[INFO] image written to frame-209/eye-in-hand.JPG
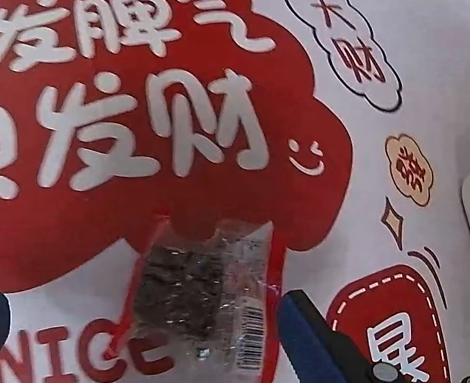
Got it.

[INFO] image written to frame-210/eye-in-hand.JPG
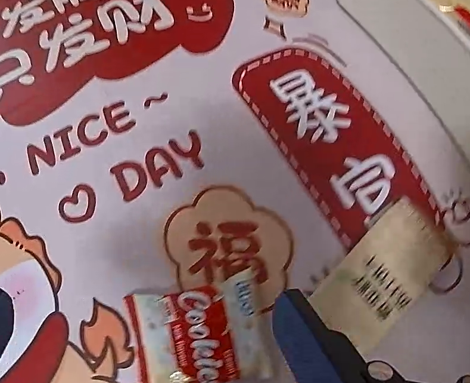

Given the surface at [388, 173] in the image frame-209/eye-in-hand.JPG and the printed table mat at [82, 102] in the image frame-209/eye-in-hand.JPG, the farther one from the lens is the surface at [388, 173] in the image frame-209/eye-in-hand.JPG.
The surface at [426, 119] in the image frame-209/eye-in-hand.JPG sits 28.5 cm from the camera.
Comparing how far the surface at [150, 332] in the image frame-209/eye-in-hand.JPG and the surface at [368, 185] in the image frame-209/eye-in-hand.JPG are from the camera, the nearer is the surface at [150, 332] in the image frame-209/eye-in-hand.JPG.
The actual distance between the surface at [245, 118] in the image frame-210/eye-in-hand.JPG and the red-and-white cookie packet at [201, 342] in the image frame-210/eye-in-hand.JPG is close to 16.5 cm.
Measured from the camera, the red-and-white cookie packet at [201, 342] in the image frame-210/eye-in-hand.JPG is 19.6 cm away.
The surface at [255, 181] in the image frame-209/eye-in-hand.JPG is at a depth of 21.2 cm.
